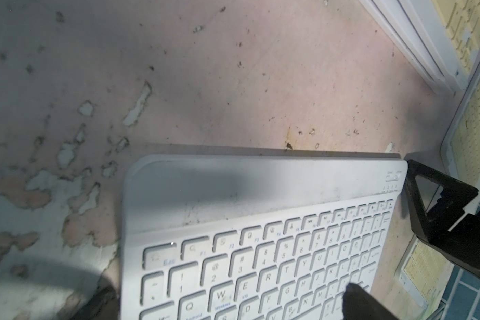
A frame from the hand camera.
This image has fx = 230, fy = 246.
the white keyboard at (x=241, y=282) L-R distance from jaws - 6 millimeters right
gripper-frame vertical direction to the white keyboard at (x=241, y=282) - down
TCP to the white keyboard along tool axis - 20 millimeters
